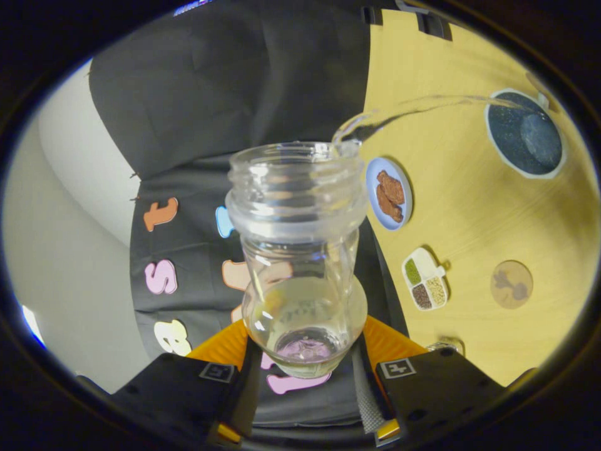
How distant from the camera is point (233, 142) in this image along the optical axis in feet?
2.748

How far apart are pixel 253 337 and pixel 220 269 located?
2.625ft

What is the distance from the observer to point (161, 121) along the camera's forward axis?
597 mm

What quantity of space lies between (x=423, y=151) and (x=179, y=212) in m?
1.055

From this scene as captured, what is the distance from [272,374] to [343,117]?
1.227m

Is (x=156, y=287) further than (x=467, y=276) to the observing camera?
Yes

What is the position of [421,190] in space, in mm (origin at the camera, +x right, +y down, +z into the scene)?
(247, -85, 367)

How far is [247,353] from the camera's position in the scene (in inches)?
3.41

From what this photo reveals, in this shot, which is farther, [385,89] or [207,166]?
[207,166]

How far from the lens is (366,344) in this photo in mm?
90

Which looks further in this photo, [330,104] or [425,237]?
[330,104]

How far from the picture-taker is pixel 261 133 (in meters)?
0.803

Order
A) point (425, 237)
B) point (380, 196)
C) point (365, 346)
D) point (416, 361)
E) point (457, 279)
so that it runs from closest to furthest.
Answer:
1. point (416, 361)
2. point (365, 346)
3. point (457, 279)
4. point (425, 237)
5. point (380, 196)

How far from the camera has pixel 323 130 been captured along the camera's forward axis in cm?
81.6

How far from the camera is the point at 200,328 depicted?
2.441 feet

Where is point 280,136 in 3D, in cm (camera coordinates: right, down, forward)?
(-9.4, -45.6, 83.5)

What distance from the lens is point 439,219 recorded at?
0.327 metres

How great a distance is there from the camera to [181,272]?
0.828 meters

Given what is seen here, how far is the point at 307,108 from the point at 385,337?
841mm

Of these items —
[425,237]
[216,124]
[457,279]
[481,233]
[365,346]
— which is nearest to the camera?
[365,346]

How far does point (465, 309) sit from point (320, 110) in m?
0.862

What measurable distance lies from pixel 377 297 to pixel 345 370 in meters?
0.362

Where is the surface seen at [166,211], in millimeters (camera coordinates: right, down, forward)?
(-728, -95, 941)
